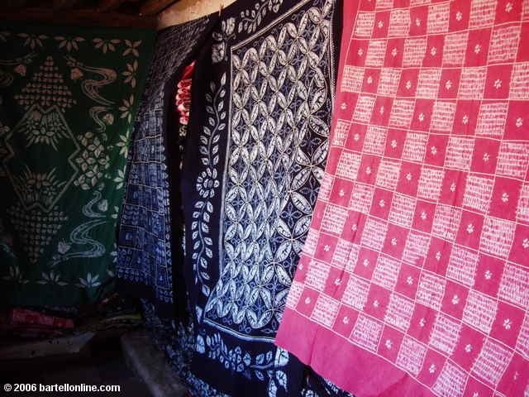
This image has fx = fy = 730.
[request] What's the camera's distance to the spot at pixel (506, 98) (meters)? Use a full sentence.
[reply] The scene depth at the spot at pixel (506, 98) is 2.66m.
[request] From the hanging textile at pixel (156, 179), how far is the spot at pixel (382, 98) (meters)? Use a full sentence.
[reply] A straight line from the hanging textile at pixel (156, 179) to the spot at pixel (382, 98) would be 1.95m long.
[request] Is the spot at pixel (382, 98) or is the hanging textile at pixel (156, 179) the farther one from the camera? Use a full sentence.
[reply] Of the spot at pixel (382, 98) and the hanging textile at pixel (156, 179), the one sitting further away is the hanging textile at pixel (156, 179).
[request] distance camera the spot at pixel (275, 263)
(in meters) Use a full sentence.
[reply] The scene depth at the spot at pixel (275, 263) is 3.43m.
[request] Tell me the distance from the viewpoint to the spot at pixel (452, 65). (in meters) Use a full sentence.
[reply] In this image, the depth of the spot at pixel (452, 65) is roughly 2.81m.
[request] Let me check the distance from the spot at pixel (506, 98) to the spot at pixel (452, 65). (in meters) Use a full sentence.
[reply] The straight-line distance between the spot at pixel (506, 98) and the spot at pixel (452, 65) is 0.26m.
